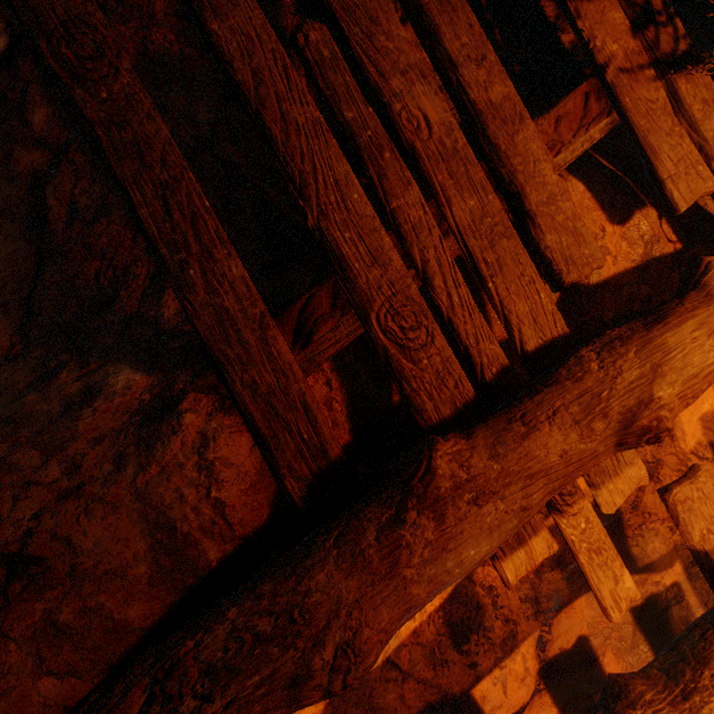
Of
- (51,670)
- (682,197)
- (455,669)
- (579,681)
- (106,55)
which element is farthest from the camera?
(579,681)

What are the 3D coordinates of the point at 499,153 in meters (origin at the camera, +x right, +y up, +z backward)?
(0.57, 0.82, -1.71)

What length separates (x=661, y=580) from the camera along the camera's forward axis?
2.36 metres

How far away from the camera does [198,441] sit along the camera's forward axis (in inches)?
54.0

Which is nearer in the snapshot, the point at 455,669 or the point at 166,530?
the point at 166,530

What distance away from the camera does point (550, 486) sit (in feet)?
4.52

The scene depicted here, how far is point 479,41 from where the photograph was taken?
1728 mm

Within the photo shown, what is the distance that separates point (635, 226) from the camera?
2152mm

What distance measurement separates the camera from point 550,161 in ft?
5.80

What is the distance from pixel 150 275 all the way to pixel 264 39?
41.2 inches

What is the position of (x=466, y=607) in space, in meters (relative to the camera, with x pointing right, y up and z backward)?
(0.53, -1.23, -2.13)

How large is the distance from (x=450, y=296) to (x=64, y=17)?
5.34 feet

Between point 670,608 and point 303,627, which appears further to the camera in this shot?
point 670,608

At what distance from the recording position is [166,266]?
1385 mm

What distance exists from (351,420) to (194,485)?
635 millimetres

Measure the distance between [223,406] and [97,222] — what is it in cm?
113

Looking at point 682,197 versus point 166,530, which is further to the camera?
point 682,197

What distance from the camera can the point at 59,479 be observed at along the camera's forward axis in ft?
4.00

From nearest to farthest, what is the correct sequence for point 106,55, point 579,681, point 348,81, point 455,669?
point 106,55 < point 348,81 < point 455,669 < point 579,681

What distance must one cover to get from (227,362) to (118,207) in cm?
108

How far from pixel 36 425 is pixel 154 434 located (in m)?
0.39

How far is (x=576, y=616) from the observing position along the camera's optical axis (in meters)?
2.31

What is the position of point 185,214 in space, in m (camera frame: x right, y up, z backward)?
(-0.58, 0.48, -1.40)
